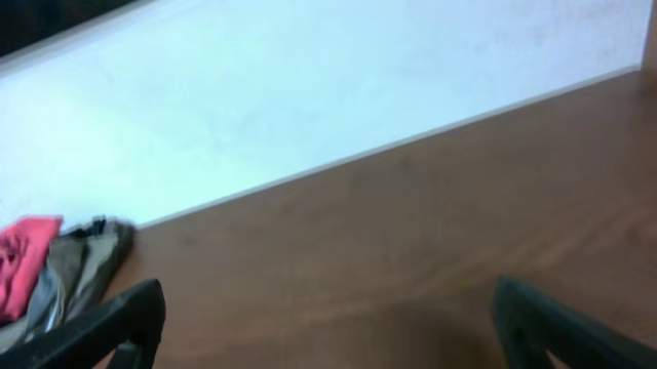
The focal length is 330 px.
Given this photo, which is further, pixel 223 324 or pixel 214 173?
pixel 214 173

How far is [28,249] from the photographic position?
0.540 m

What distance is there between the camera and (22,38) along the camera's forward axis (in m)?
0.533

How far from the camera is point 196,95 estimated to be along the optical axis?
56.8 centimetres

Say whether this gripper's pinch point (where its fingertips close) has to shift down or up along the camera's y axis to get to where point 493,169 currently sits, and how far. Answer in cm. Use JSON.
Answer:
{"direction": "up", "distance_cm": 5.5}

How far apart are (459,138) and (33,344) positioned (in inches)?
24.55

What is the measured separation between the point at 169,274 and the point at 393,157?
1.448ft

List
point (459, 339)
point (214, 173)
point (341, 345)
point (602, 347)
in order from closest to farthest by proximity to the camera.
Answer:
point (602, 347) < point (459, 339) < point (341, 345) < point (214, 173)

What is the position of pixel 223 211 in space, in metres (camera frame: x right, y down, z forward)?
(-0.204, 0.057, 0.666)

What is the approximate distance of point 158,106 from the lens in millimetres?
574

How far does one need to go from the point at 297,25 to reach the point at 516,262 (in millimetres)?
448

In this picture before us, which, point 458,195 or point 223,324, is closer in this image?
point 223,324

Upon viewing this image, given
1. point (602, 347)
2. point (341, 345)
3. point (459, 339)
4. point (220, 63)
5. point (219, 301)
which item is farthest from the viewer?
point (220, 63)

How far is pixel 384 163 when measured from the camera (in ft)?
2.012

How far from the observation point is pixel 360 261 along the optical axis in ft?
1.441

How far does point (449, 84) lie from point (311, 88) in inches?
9.59

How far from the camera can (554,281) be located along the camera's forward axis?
1.092 ft

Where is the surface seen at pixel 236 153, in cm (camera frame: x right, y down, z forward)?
(-16.8, -5.7, 62.9)

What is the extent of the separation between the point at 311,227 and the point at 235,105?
251 mm

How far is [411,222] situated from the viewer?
468 millimetres

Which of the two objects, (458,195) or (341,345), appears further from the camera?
(458,195)

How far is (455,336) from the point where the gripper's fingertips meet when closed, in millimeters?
285

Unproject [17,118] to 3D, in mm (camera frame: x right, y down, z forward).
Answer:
(-539, -114, 578)

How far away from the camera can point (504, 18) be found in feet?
1.766

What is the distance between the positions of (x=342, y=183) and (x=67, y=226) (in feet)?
1.958

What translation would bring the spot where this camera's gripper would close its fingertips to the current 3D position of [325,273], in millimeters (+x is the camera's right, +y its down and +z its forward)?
(1, 85, 349)

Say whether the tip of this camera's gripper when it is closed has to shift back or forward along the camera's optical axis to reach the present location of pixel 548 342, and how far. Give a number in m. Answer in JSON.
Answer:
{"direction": "back", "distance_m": 0.022}
